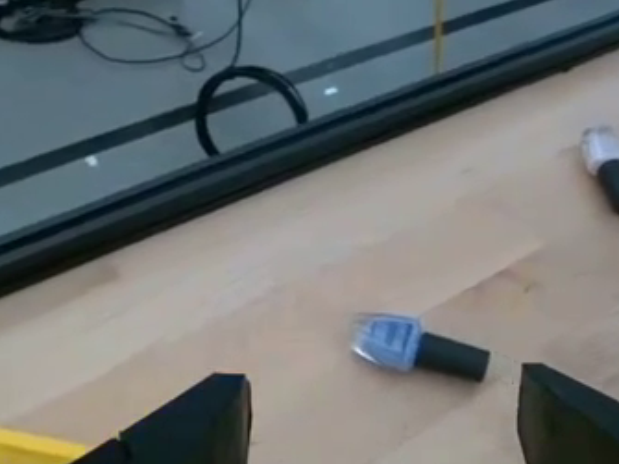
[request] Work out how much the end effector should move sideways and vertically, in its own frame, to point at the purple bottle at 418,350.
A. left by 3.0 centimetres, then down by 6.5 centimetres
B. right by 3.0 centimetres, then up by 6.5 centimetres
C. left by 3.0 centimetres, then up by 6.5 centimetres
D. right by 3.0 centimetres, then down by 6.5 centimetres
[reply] D
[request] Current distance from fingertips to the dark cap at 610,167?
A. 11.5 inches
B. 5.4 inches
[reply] A
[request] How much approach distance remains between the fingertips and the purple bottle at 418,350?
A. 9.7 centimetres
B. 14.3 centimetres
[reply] B
